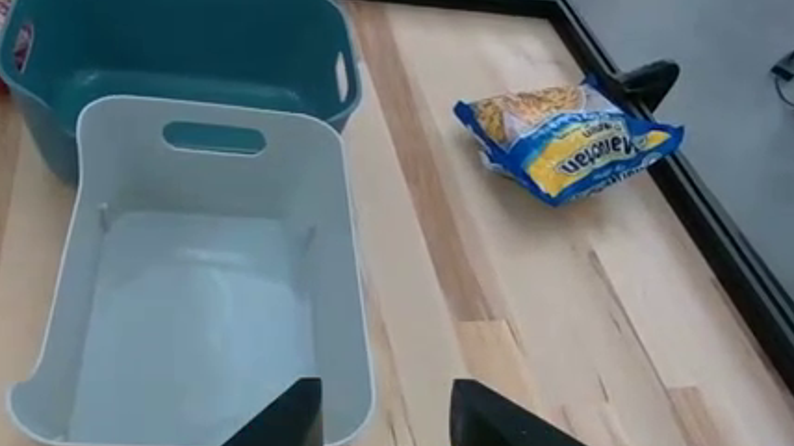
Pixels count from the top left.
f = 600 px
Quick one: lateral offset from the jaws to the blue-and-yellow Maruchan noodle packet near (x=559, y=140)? right: 151mm
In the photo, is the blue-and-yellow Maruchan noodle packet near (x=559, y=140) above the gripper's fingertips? yes
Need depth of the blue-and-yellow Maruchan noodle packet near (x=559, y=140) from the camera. about 432mm
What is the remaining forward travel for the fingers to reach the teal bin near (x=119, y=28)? about 358mm
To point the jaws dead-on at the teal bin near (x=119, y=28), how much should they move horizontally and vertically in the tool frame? left: 160mm, up: 87mm
